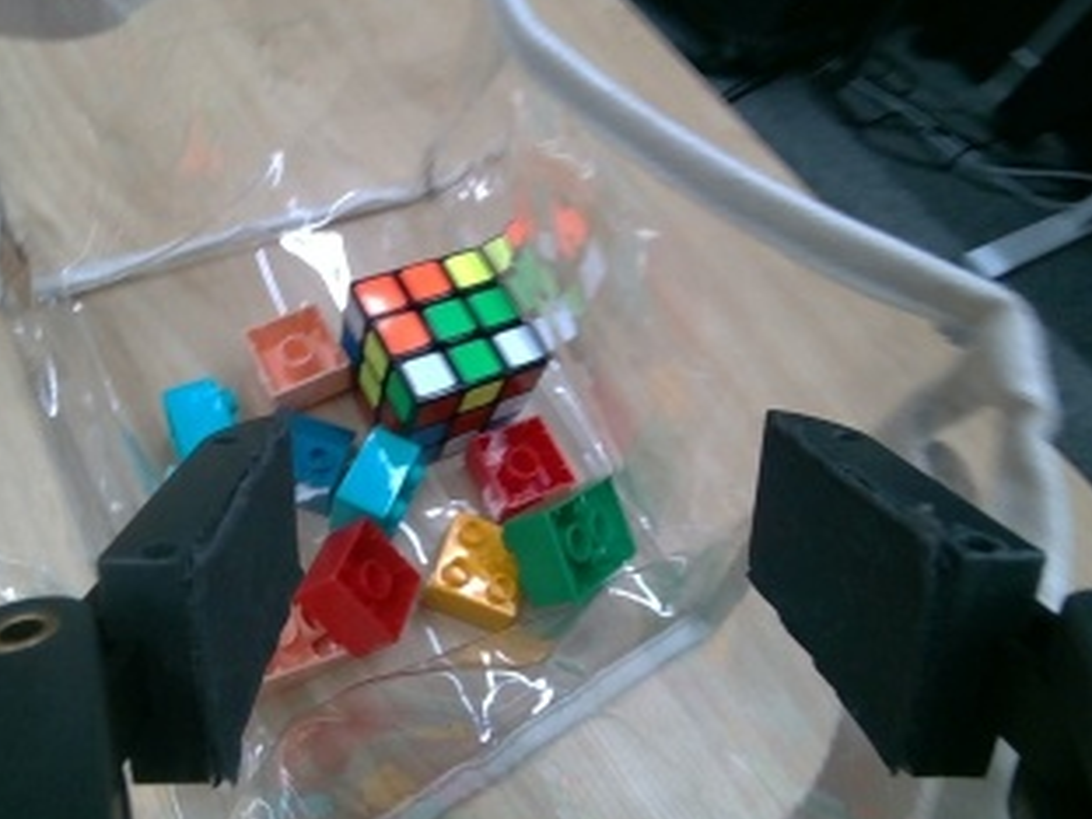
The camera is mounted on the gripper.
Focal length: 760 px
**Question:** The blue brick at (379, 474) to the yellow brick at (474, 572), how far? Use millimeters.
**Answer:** 48 millimeters.

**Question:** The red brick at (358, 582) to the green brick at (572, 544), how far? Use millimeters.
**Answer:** 74 millimeters.

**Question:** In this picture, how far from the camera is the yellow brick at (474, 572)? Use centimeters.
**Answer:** 27 centimeters.

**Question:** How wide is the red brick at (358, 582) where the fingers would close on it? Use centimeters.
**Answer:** 4 centimeters.

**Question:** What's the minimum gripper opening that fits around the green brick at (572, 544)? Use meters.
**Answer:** 0.04 meters.

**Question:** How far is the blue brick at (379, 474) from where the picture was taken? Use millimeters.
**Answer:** 263 millimeters.

